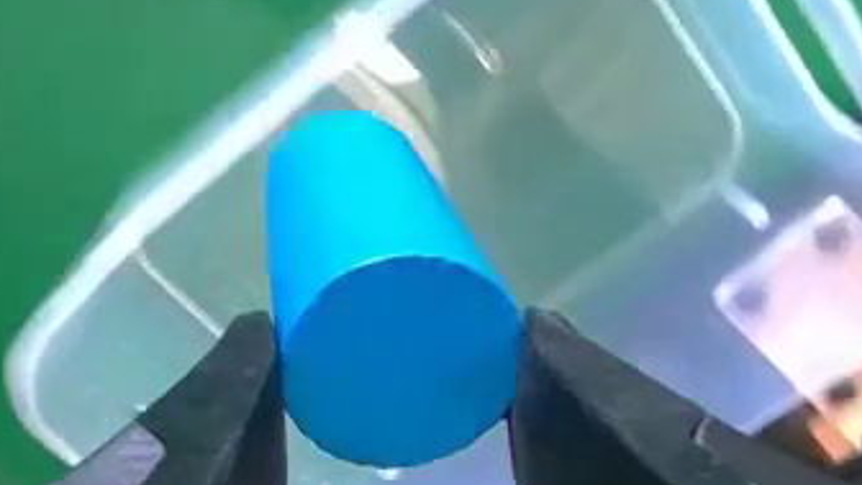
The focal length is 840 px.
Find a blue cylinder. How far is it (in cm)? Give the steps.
Position in the image: (398, 316)
Edges: (272, 303), (493, 271)
Span in pixels = sqrt((493 - 272)^2 + (303 - 271)^2) = 223 px
True span: about 2.7 cm
Distance from the camera = focal length * true span / span in pixels = 840 * 2.7 / 223 = 10.2 cm
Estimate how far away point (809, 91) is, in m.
0.255
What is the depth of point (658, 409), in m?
0.076
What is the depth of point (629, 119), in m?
0.258
